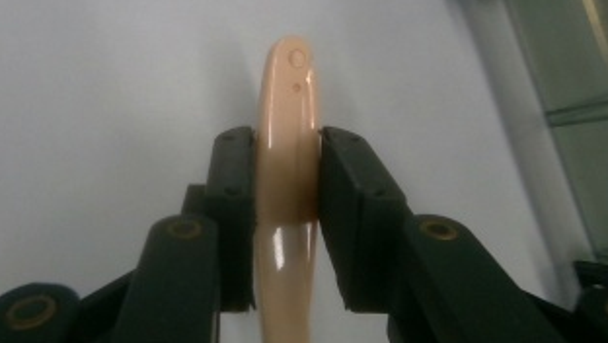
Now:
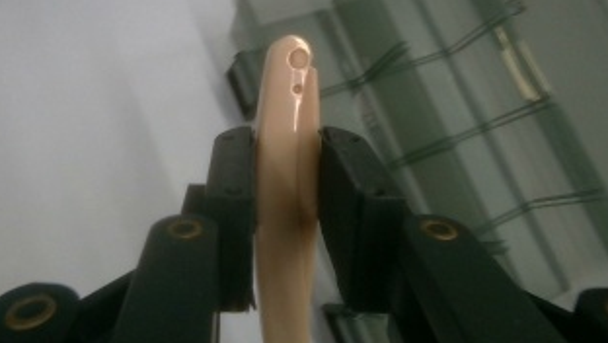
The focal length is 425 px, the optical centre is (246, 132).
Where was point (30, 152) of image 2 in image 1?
[182, 28]
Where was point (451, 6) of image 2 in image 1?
out of view
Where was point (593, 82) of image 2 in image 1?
out of view
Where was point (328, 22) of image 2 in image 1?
out of view
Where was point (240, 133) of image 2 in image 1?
on the gripper
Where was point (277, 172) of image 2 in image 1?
moved
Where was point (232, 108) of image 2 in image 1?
out of view
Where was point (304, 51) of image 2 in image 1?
moved
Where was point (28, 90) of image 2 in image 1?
out of view
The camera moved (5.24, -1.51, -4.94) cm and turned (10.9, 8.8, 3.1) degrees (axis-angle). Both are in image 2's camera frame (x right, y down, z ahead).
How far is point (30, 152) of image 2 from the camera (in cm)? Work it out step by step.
Same point in image 1: (182, 28)
Lens distortion: small
With the camera's turn undone = (182, 28) rotated by (-10.9, -8.8, -3.1) degrees = (112, 114)
Parallax in x = 112 - 30 = 82 px
Pixels from centre = 112 - 246 = -134 px
Depth = (focal length * move right - pixels from centre * move ahead) / parallax = (425 * 5.24 - (-134) * (-4.94)) / 82 = (2227 - 661.96) / 82 = 1565.04 / 82 = 19.1 cm
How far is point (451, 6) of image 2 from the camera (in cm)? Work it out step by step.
Same point in image 1: out of view, so can't triangulate
Depth by eye: about 24.3 cm
